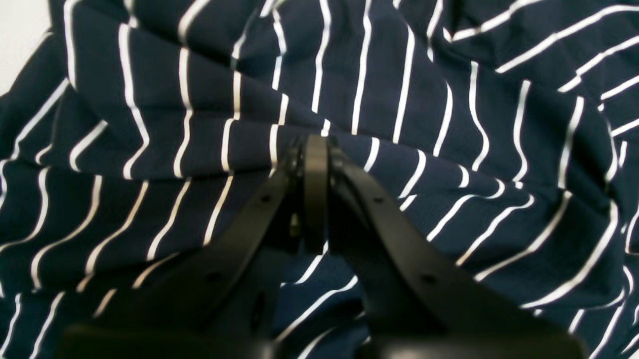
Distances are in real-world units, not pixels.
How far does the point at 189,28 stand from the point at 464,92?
16.2cm

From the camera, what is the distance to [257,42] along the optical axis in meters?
0.15

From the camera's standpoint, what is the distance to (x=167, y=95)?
15.0 centimetres

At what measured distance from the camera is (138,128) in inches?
5.97

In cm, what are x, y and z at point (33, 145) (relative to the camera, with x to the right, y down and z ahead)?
(-16.4, -1.9, 15.4)

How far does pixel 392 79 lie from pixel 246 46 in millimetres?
86

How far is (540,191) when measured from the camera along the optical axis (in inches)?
6.79

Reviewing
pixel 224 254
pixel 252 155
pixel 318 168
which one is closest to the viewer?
pixel 224 254

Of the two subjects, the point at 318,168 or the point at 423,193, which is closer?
the point at 318,168

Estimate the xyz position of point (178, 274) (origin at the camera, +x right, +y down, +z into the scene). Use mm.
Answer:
(-29, 20, 56)

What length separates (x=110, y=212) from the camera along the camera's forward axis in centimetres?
15.6

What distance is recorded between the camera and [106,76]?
0.14 meters

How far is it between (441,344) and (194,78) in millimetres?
160

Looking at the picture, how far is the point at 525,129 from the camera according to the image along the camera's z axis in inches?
6.65

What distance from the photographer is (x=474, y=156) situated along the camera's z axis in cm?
16.9

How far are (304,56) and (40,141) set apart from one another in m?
0.16

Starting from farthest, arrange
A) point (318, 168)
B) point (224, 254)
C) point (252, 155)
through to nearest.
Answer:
1. point (252, 155)
2. point (318, 168)
3. point (224, 254)

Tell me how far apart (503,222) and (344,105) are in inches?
4.91

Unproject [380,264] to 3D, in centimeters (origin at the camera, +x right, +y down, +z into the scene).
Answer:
(1.5, 2.1, 6.8)

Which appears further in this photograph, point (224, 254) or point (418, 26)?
point (418, 26)

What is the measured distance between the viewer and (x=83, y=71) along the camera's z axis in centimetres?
14.1

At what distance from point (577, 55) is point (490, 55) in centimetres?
5.6

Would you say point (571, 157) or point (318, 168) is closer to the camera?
point (318, 168)
